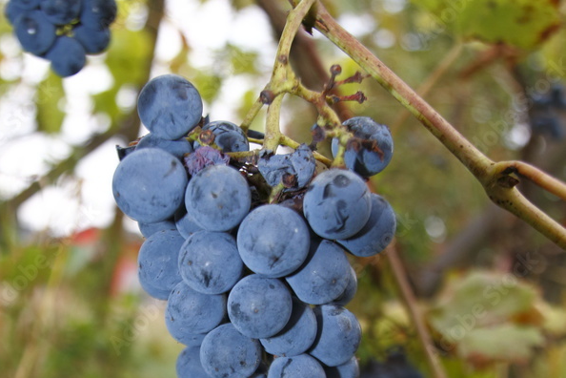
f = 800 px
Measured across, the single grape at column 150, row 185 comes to 16 mm.
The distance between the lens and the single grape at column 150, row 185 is 168 mm.
